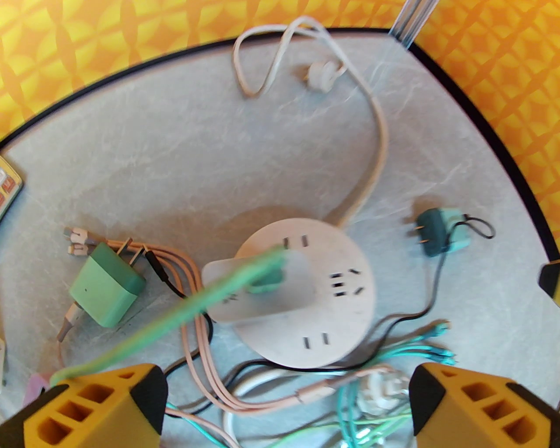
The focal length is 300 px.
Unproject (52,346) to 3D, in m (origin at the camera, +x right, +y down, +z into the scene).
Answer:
(-0.180, 0.087, 0.161)

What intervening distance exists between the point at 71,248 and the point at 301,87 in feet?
0.899

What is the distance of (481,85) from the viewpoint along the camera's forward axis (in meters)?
0.352

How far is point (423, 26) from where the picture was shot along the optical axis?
0.379 meters

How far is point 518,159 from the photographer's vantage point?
0.352m

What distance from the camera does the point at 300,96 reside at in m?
0.283

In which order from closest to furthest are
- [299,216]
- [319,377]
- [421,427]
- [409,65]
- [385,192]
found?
1. [421,427]
2. [319,377]
3. [299,216]
4. [385,192]
5. [409,65]

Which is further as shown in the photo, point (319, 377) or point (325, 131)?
point (325, 131)

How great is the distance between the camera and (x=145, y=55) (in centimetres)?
26.5

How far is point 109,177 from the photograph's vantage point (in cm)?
21.6

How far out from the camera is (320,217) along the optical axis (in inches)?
9.44

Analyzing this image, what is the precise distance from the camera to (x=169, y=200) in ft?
0.721

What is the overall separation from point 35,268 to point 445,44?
648 millimetres

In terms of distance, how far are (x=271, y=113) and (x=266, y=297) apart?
0.639ft

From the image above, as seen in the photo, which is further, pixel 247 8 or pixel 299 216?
pixel 247 8

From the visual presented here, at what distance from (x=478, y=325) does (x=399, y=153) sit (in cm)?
20.0

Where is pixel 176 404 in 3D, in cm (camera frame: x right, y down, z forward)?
(-7.4, 12.0, 17.1)

